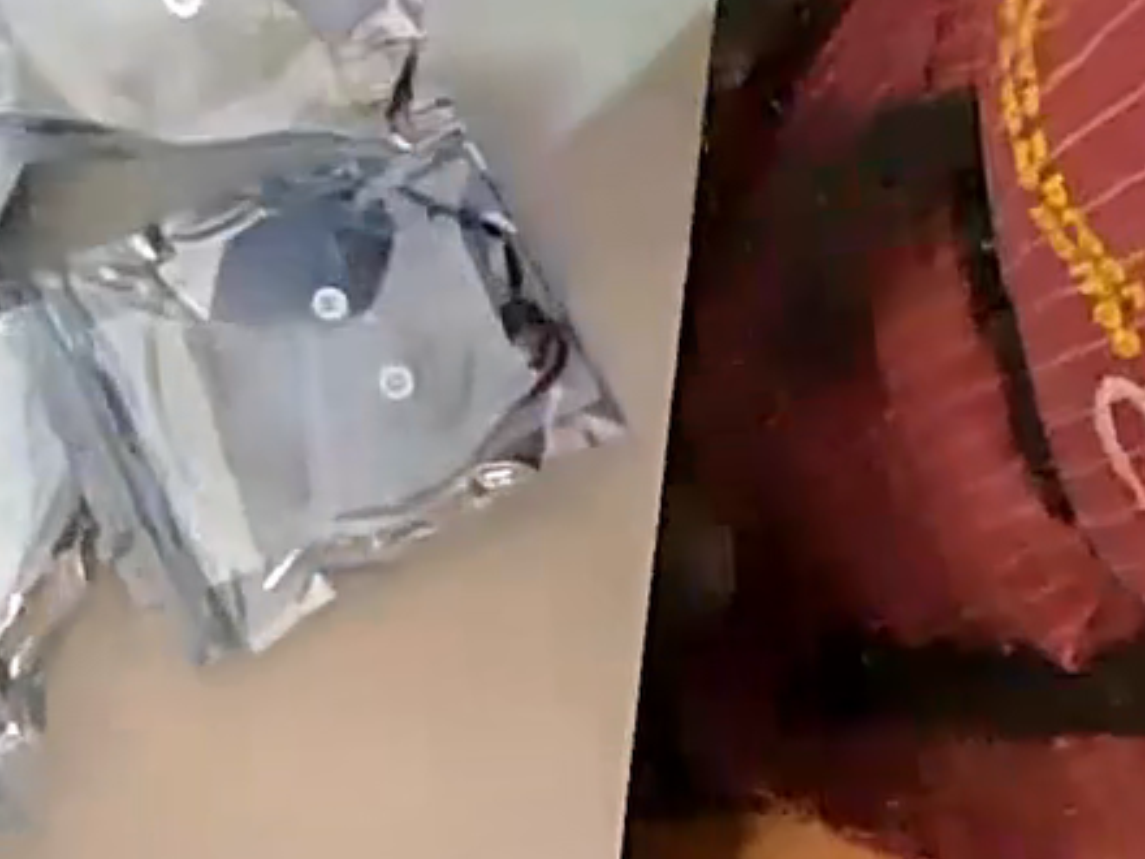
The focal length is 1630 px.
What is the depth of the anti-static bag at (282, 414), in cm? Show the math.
Edge pixels: (66, 151), (321, 609)
Real size ≈ 15.3 cm
Apparent size = sqrt((321 - 66)^2 + (609 - 151)^2) = 524 px
Depth = focal length * real size / apparent size = 1630 * 15.3 / 524 = 47.6 cm
